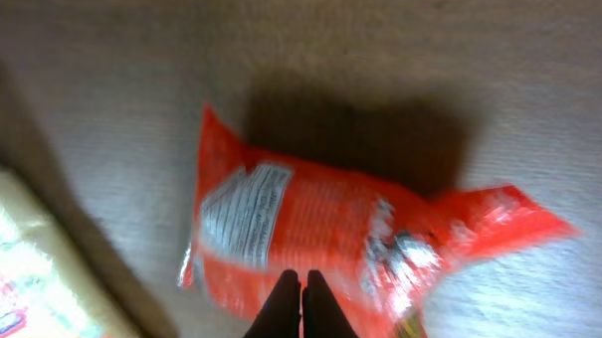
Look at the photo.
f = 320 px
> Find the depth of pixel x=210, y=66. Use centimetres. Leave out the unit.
15.3
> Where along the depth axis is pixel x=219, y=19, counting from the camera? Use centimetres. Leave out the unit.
14.5
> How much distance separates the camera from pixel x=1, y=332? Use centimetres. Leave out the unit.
20.4
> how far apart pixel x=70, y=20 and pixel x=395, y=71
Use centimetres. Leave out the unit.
15.9
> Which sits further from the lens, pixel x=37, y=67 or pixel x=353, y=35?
pixel x=37, y=67
